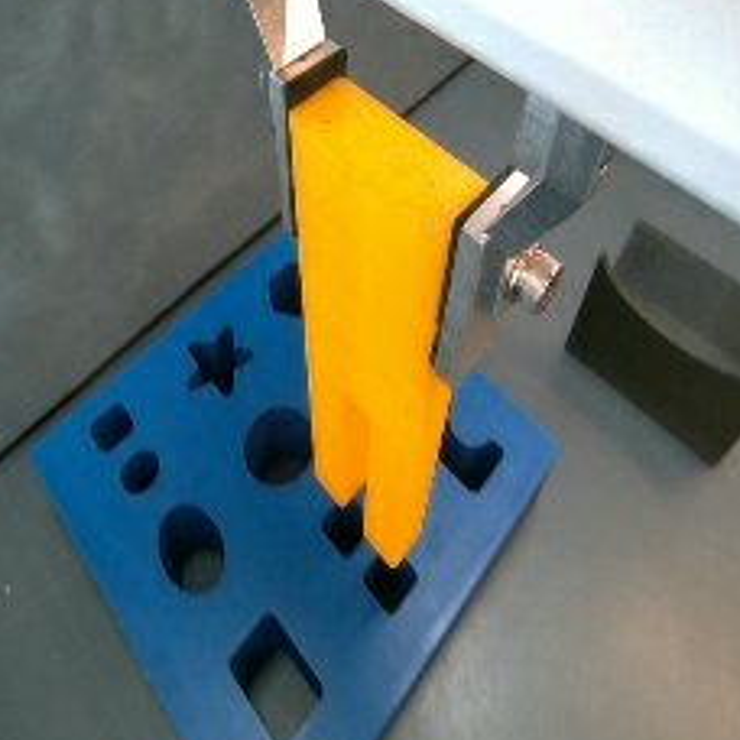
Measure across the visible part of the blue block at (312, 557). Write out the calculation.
Physical span ≈ 23.7 cm
Edge pixels: (88, 397), (437, 646)
Span in the image = sqrt((437 - 88)^2 + (646 - 397)^2) = 429 px
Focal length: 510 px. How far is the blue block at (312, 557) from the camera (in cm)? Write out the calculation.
Depth = focal length * physical span / span in the image = 510 * 23.7 / 429 = 28.2 cm
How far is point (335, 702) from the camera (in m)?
0.24
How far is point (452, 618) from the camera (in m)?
0.26
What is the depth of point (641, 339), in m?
0.35
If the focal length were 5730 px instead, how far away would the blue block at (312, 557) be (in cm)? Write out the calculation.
Depth = focal length * physical span / span in the image = 5730 * 23.7 / 429 = 316.6 cm
